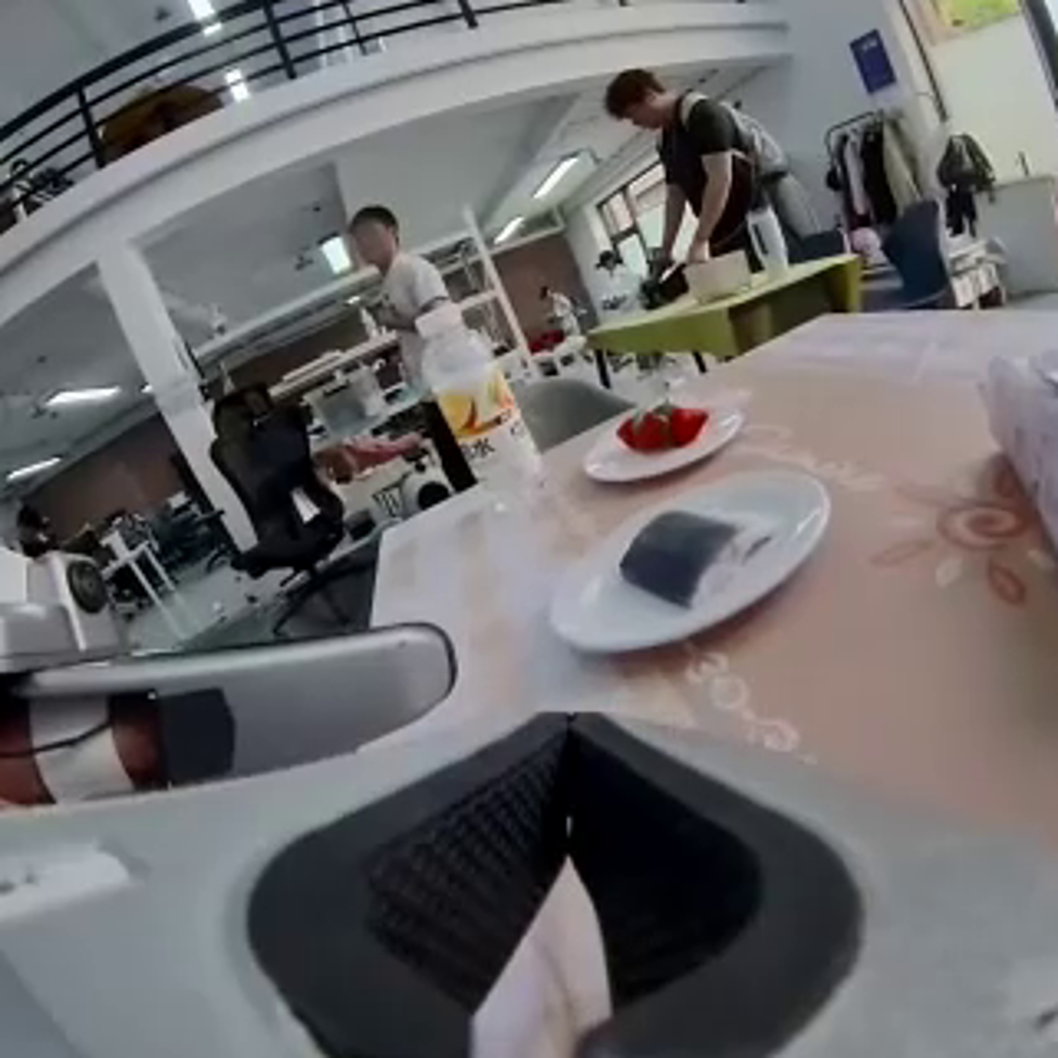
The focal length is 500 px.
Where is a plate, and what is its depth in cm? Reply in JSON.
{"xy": [601, 611], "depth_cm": 26.2}
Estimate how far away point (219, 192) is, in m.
2.304
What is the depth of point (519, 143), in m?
3.949
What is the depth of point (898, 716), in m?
0.145
